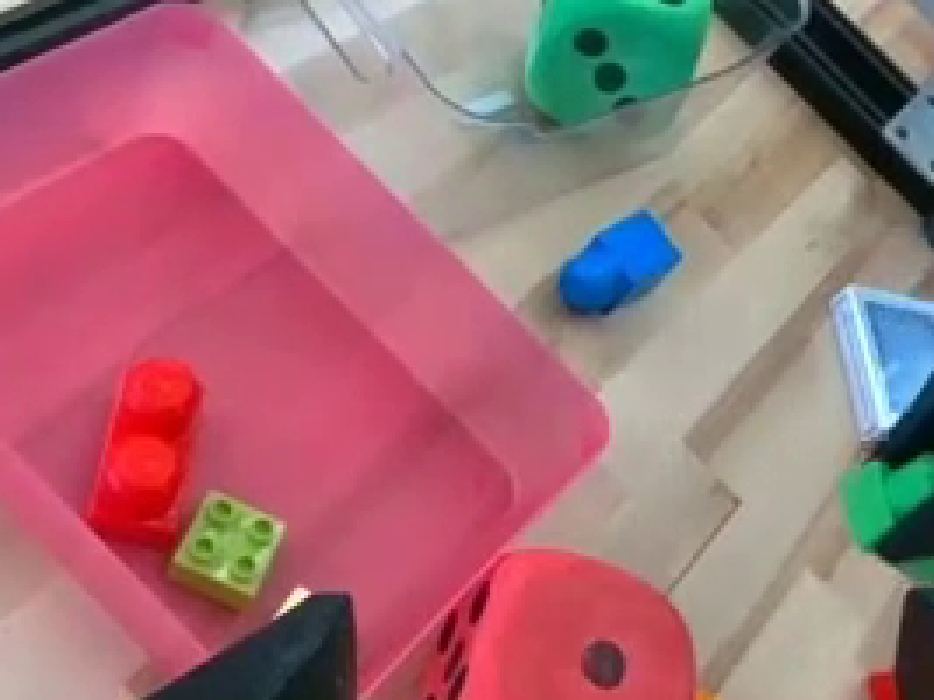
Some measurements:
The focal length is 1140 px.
please estimate depth for the small yellow-green brick @ 225,551
Use metres. Format: JSON

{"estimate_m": 0.412}

Before I pick it up, is the small yellow-green brick @ 225,551 wider than 0.02 m? Format: JSON

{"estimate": true}

